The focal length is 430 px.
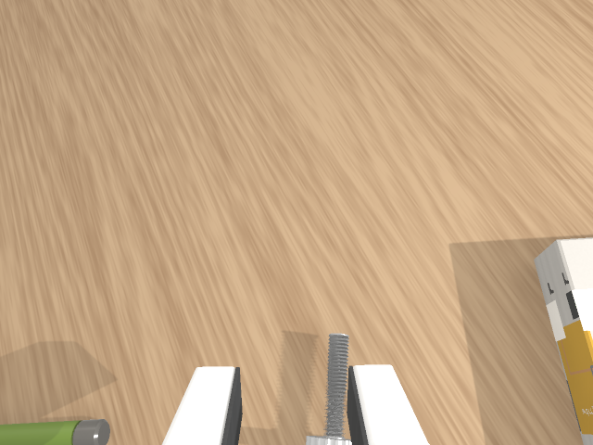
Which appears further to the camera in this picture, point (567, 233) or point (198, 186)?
point (198, 186)

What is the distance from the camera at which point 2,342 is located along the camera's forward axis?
0.187 metres

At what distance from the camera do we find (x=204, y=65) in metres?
0.243

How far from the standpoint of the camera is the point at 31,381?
179 mm

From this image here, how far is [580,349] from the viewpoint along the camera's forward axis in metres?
0.146

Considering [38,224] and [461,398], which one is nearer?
[461,398]

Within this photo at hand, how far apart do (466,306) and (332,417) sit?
0.226 ft

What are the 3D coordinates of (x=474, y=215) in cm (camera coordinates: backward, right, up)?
(-18.8, 7.7, 0.3)

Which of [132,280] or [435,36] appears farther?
[435,36]

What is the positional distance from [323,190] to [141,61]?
0.451ft

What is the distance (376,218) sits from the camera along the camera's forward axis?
0.192 meters

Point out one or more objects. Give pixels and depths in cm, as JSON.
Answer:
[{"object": "bolt", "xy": [334, 392], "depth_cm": 15.3}]

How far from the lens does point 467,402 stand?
0.158 m

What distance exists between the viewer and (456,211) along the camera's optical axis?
189 mm

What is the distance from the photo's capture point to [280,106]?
0.736ft

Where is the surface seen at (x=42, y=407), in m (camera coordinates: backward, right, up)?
(-0.174, -0.102, -0.074)

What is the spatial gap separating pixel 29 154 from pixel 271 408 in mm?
182

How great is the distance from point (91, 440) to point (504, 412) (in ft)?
0.491
